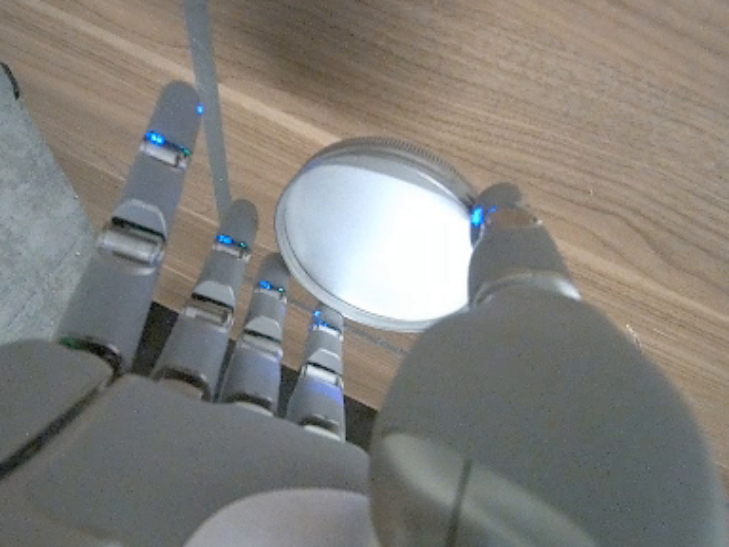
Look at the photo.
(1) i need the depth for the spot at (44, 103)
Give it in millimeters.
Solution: The depth is 426 millimeters.
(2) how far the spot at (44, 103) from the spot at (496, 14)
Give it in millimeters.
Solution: Around 452 millimeters, point to point.
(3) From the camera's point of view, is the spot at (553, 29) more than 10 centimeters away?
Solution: Yep
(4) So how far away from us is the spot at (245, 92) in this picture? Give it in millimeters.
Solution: 323 millimeters from the camera.
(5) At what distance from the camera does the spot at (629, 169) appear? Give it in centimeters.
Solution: 26.8 centimeters, roughly.
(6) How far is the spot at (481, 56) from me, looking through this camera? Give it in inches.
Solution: Approximately 9.6 inches.
